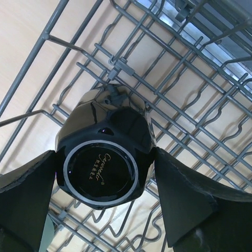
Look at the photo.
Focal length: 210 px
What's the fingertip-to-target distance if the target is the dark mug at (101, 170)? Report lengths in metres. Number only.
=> 0.021
